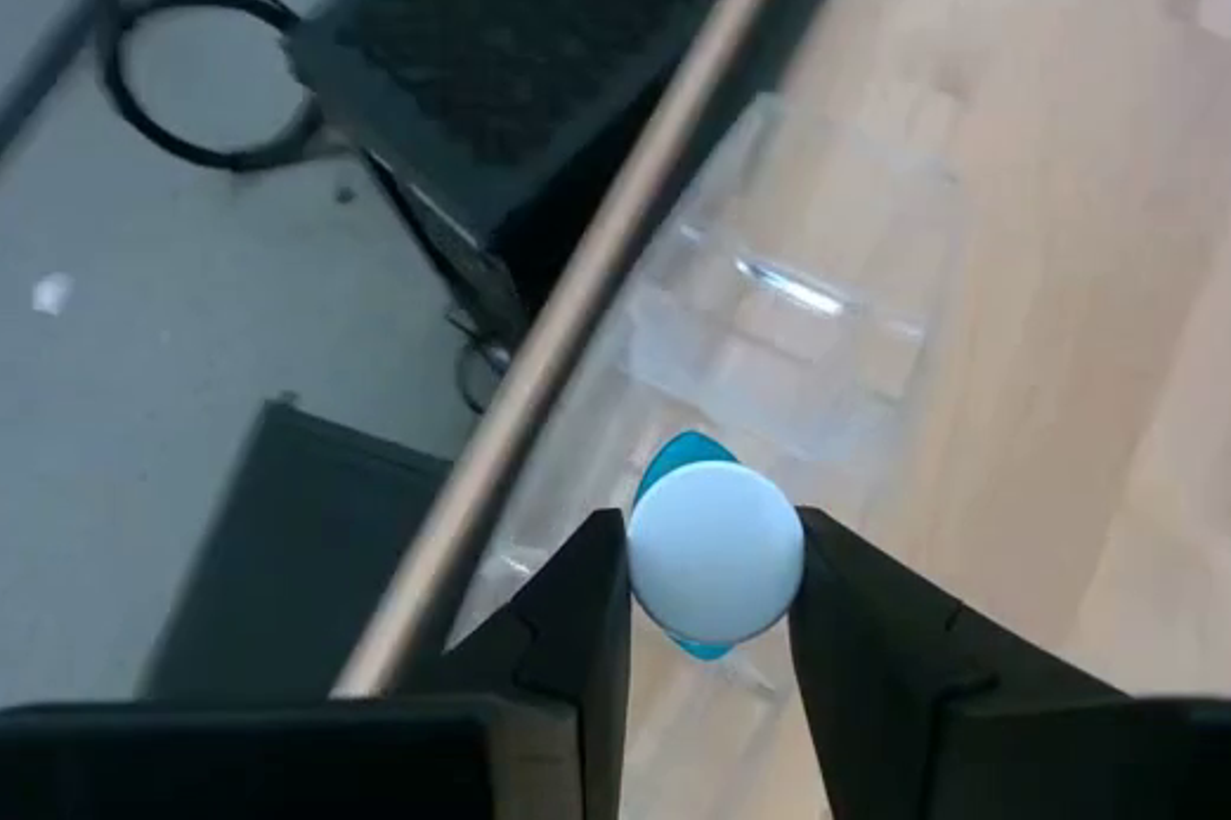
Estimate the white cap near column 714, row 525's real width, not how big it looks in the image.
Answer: 0.8 in
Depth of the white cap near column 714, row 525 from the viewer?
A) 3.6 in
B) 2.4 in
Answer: A
